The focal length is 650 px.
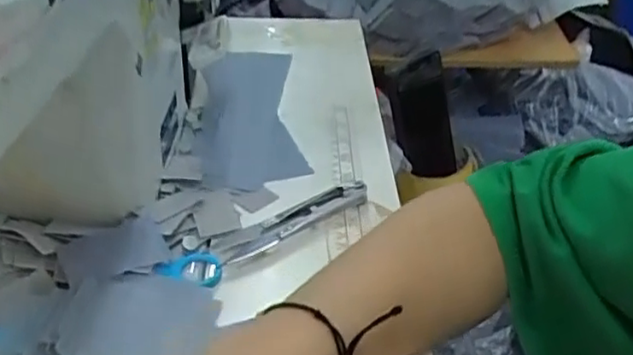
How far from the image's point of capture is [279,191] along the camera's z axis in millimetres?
436

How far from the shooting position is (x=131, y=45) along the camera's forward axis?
34.0 centimetres

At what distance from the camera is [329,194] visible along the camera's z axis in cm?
43.0

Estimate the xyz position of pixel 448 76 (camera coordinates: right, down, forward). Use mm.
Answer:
(151, -116, 746)

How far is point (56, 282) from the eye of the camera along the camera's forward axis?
1.143ft

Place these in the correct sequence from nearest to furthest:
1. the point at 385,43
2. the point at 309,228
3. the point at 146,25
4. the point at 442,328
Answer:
the point at 442,328
the point at 146,25
the point at 309,228
the point at 385,43

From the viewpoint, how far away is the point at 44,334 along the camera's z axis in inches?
12.27

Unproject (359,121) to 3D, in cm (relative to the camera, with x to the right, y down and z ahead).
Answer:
(3.4, -4.4, 51.6)

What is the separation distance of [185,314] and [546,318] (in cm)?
18.9

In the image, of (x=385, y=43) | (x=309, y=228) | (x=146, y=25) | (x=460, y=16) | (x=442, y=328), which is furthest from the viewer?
(x=385, y=43)

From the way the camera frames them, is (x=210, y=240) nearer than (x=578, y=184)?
No

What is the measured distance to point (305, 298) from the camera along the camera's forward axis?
0.31 meters

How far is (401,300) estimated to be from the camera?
0.32 metres

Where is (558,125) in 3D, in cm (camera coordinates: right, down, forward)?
(27.1, -5.9, 73.0)

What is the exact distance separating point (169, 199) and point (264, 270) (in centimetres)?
8.1

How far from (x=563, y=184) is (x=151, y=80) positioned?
0.779 ft

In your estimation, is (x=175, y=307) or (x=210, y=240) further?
(x=210, y=240)

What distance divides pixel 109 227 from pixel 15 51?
18.9 cm

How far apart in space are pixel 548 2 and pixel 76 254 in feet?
2.05

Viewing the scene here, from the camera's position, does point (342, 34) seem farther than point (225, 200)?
Yes

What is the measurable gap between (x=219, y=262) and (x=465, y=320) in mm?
140

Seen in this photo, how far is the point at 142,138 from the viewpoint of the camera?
399 mm

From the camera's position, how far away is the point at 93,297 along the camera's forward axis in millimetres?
334
